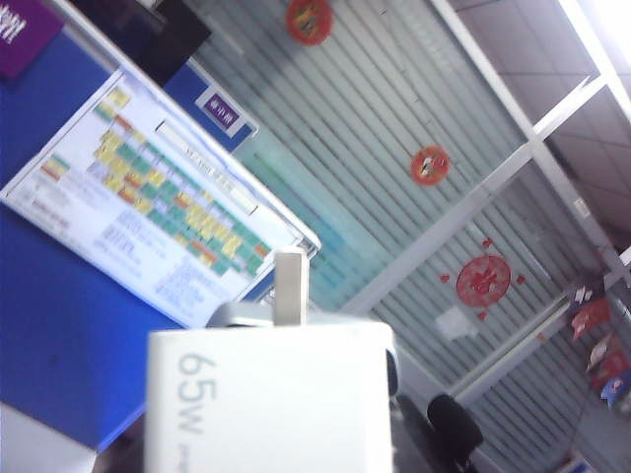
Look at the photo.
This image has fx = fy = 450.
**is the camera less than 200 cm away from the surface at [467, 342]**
Yes

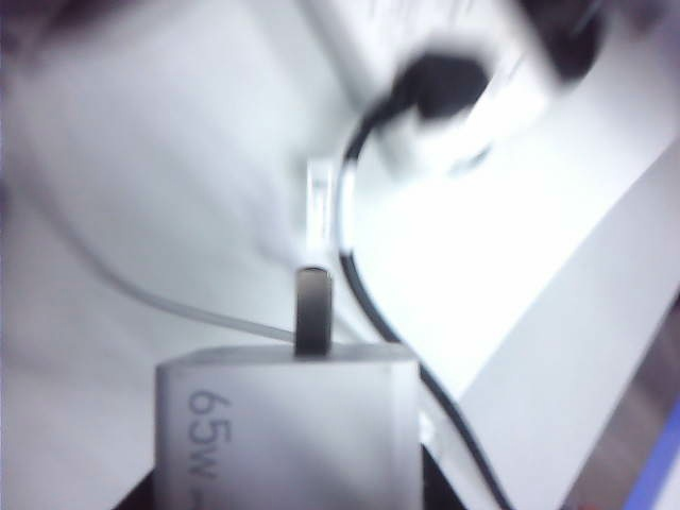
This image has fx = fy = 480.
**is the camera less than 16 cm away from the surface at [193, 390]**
Yes

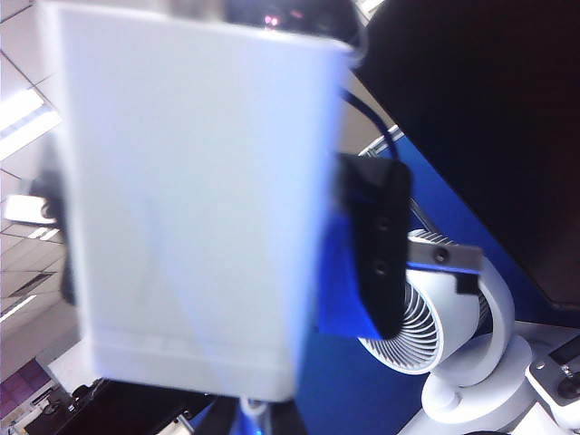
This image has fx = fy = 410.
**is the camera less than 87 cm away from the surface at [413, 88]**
Yes

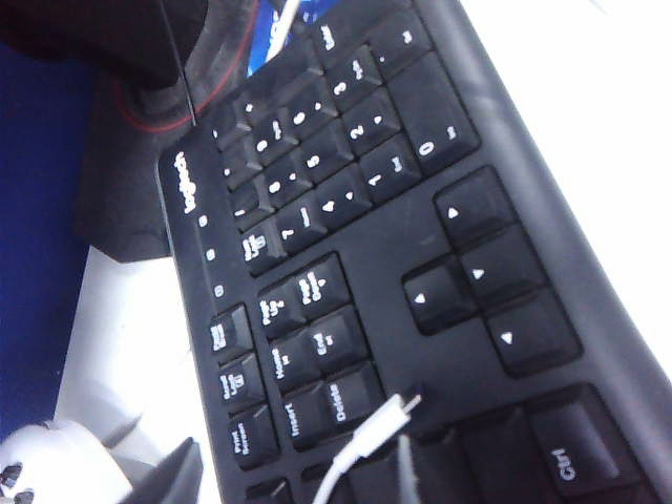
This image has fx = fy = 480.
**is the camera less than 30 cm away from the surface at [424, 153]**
Yes

